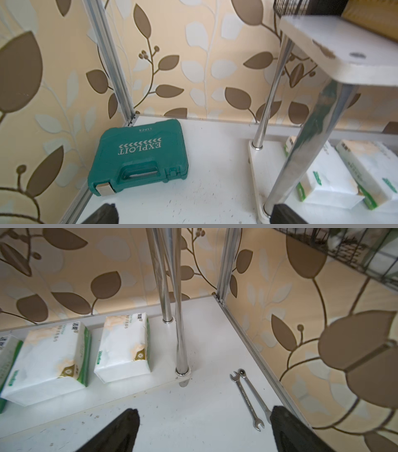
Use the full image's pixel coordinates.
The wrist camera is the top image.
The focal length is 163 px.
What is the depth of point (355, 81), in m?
0.135
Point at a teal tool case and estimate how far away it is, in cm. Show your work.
Pixel: (138, 156)
Edge pixels: (93, 165), (185, 146)
Span in the image = sqrt((185 - 93)**2 + (165 - 146)**2) = 94 px
True span ~ 23.9 cm
Distance from the camera = focal length * true span / span in the image = 163 * 23.9 / 94 = 41.4 cm
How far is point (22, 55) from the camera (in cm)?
30.3
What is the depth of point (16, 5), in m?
0.287
